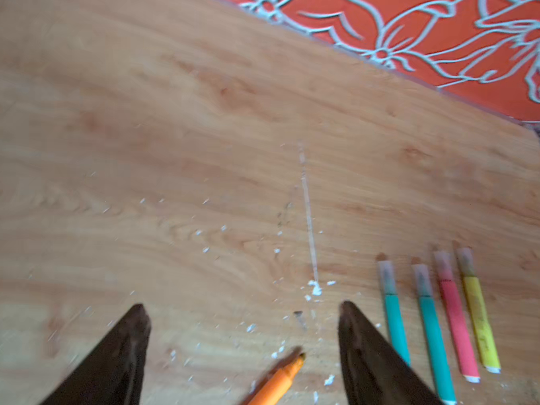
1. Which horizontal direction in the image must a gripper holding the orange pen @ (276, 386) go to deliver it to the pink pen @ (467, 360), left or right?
Right.
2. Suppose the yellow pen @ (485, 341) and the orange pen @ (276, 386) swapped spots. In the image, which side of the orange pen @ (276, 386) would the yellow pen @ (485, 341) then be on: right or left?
Left.
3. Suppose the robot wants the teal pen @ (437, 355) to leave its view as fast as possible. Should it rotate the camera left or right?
Left.
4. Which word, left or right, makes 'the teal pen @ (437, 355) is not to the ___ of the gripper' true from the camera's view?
Left.
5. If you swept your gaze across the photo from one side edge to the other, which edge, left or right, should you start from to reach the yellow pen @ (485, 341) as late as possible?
Left.
